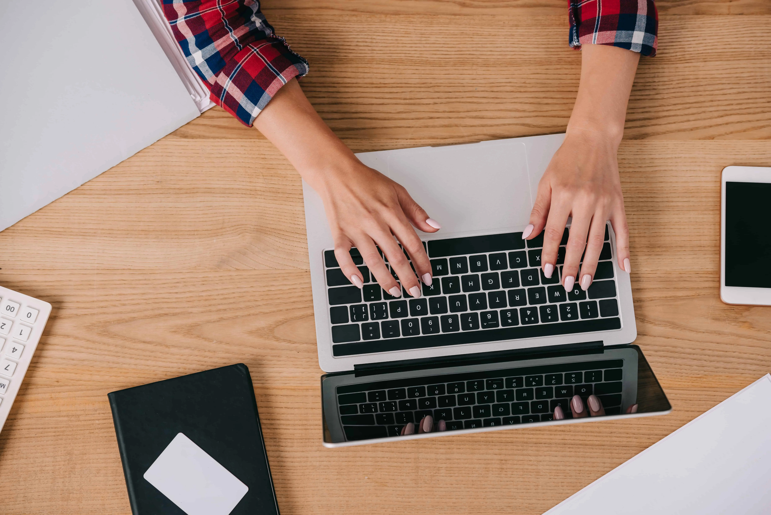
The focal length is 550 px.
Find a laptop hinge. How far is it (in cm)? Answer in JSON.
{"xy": [478, 358], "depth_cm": 51.7}
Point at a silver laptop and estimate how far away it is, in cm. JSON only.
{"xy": [473, 310], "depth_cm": 52.3}
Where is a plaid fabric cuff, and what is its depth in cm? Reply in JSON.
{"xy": [256, 77], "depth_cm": 53.0}
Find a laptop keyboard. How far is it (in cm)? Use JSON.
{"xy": [469, 297], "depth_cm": 52.4}
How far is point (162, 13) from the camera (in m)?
0.540
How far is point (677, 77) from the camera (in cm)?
57.2
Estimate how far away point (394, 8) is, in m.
0.578
